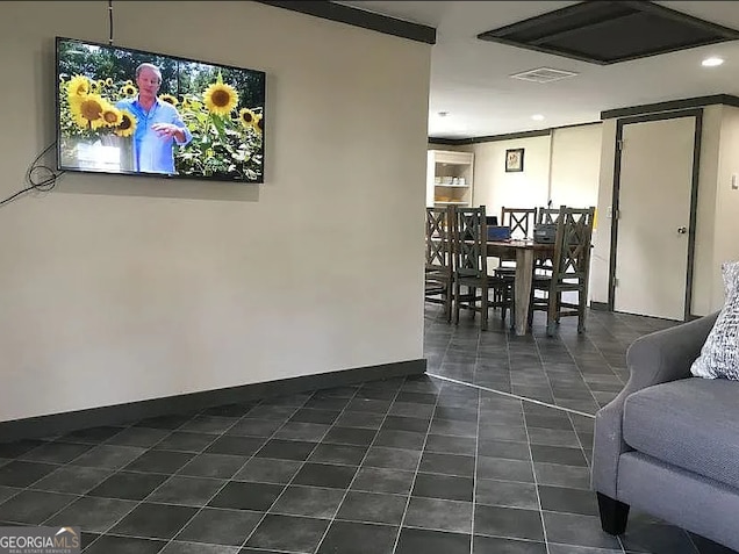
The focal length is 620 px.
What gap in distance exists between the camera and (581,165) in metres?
7.66

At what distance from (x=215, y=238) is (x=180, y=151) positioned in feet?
1.75

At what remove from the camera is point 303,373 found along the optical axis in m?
3.45

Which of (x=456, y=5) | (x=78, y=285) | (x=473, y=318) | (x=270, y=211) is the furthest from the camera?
(x=473, y=318)

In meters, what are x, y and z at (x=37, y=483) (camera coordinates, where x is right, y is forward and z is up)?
(-1.19, 2.22, -0.74)

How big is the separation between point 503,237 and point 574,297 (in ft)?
5.30

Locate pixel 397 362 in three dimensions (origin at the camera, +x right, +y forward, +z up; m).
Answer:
(0.18, 3.82, -0.53)

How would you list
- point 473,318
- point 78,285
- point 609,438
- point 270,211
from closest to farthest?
point 609,438 < point 78,285 < point 270,211 < point 473,318

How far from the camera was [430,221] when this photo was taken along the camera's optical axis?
6054 mm

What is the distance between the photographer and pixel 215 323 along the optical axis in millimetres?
3113

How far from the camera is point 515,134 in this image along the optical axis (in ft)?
28.3

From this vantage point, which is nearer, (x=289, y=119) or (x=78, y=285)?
(x=78, y=285)

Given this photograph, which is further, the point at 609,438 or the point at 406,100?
the point at 406,100

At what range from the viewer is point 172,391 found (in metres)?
3.01

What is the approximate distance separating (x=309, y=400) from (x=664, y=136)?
4729 millimetres

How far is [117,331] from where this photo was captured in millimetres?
2828

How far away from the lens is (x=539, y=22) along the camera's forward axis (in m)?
0.86

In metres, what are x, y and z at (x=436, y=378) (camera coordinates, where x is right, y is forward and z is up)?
(0.41, 3.83, -0.63)

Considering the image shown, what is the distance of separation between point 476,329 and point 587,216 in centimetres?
143

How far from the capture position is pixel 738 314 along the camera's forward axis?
2.00 m

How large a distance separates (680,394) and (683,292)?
15.3ft

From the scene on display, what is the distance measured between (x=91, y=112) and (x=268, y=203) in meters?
1.05

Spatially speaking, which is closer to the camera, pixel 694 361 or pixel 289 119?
pixel 694 361
